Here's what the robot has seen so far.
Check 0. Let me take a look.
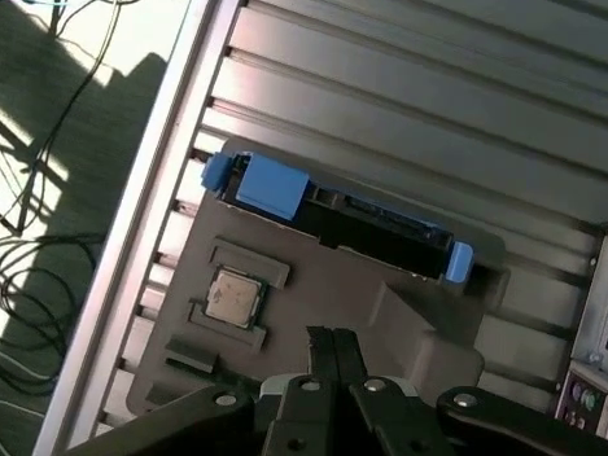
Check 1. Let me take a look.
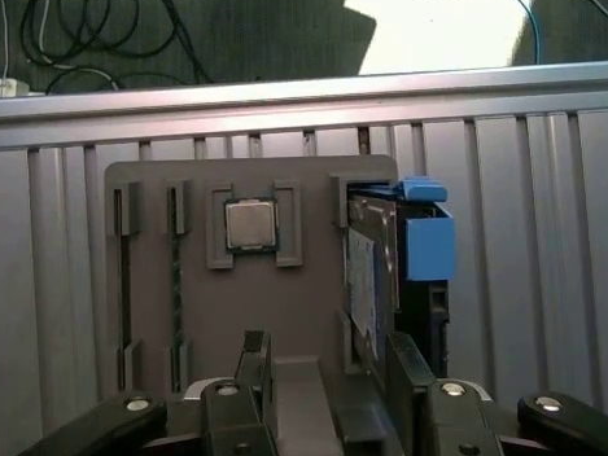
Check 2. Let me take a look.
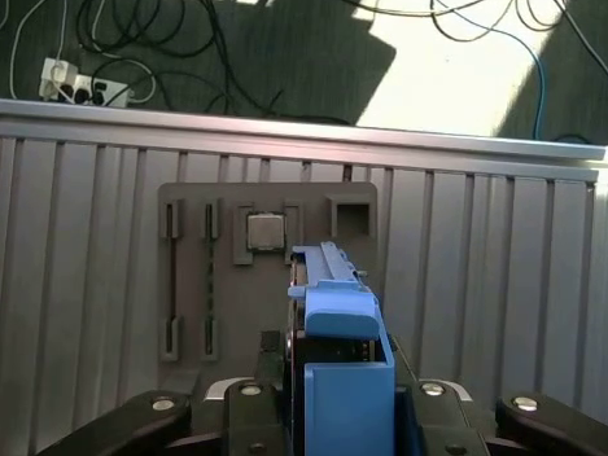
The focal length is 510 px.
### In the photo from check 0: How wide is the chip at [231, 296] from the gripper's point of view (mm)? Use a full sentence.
The true width of the chip at [231, 296] is 35 mm.

